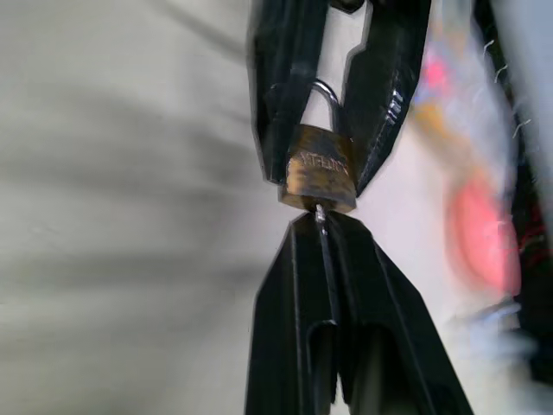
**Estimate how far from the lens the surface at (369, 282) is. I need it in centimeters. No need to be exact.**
The surface at (369, 282) sits about 7 cm away.

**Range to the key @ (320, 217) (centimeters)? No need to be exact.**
Roughly 9 cm.

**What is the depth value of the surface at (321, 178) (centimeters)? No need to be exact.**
Close to 9 cm.

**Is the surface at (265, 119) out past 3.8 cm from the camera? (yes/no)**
Yes

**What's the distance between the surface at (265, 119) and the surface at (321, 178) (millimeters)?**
~22 mm

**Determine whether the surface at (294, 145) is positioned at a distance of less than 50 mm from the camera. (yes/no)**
No

